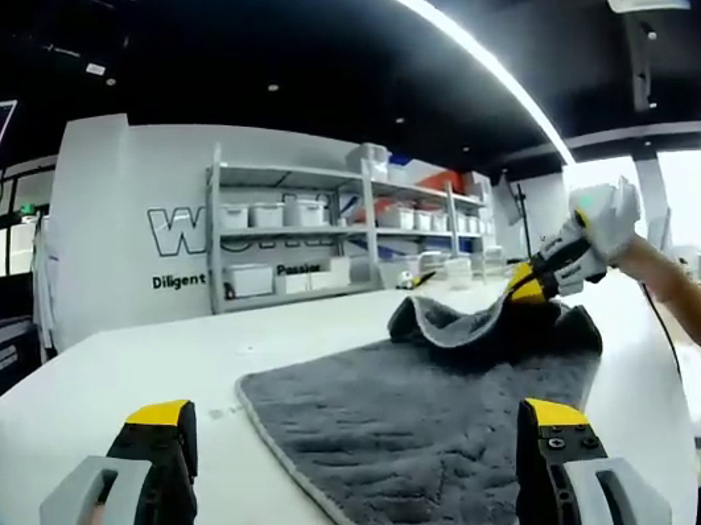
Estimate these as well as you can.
Q1. Find the distance between the spot at [499, 495] and the camera. In metres, please.
A1. 0.09m

Q2. Give me the range from the camera to the spot at [543, 173]. In metres, please.
A2. 4.84m

Q3. Work out whether the spot at [246, 267] or the spot at [392, 226] is the more distant one.
A3. the spot at [392, 226]

